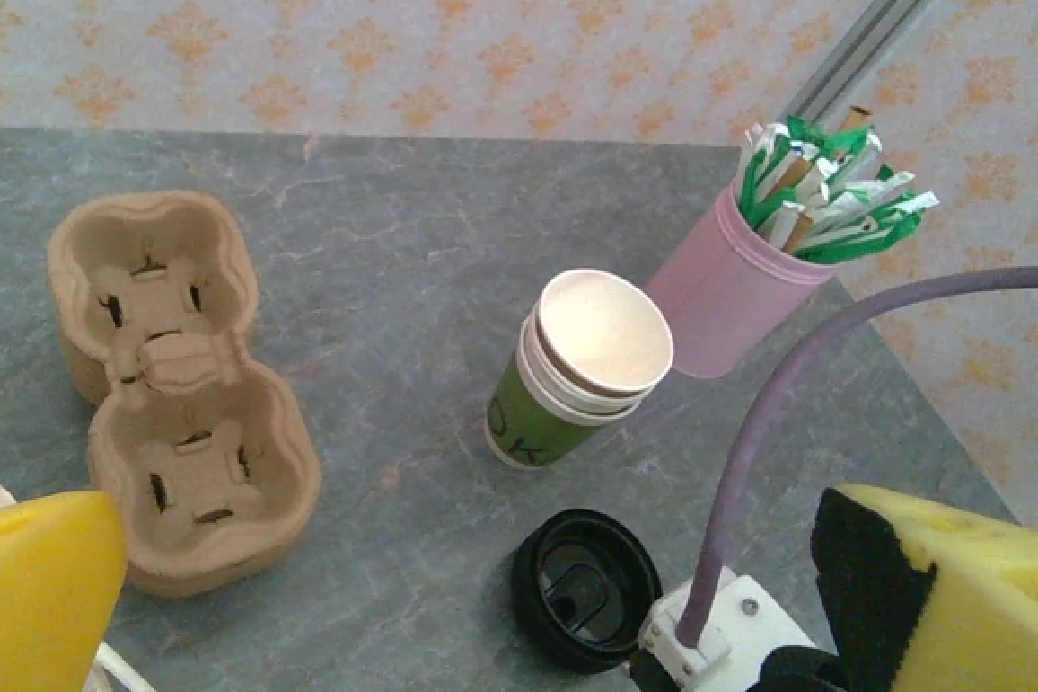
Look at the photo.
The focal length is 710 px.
**Question:** With 12 o'clock as straight ahead, which is closer to the direction of the brown two-cup carrier seen at (178,405) for a viewer at the camera looking where it looks: 9 o'clock or 3 o'clock?
(A) 3 o'clock (B) 9 o'clock
**Answer:** B

**Question:** If the camera were centred on the brown two-cup carrier seen at (178,405) and should pan to centre the coffee seen at (557,401), which pan direction would be an error, right or left?
(A) left (B) right
**Answer:** A

